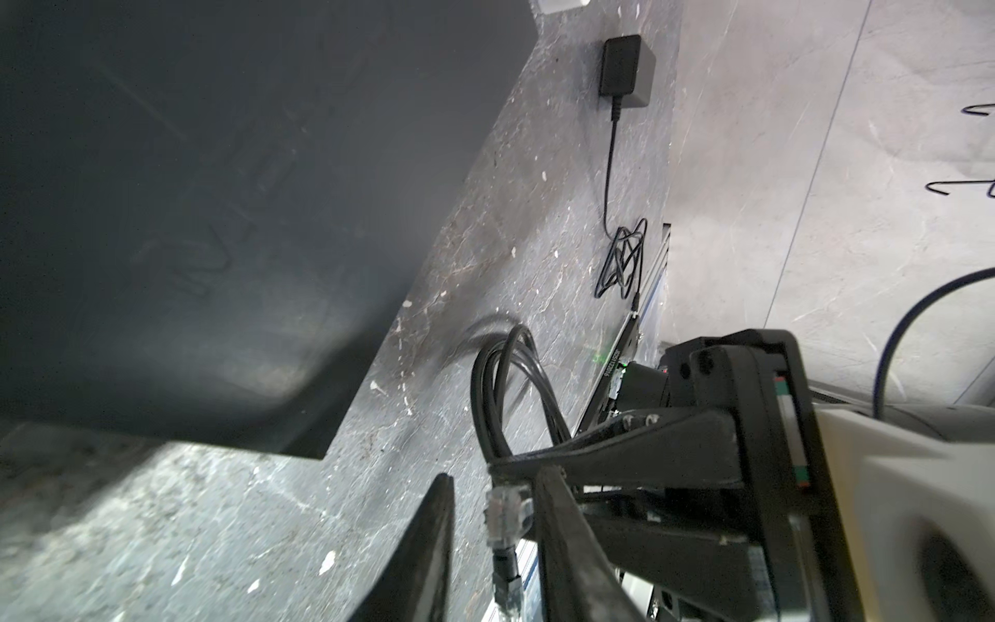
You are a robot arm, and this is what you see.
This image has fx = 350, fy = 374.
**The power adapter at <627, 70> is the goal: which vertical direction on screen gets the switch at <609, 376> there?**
up

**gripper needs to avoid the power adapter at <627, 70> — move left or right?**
left

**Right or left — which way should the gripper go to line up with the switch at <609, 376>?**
right

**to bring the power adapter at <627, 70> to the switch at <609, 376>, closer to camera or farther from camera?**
farther

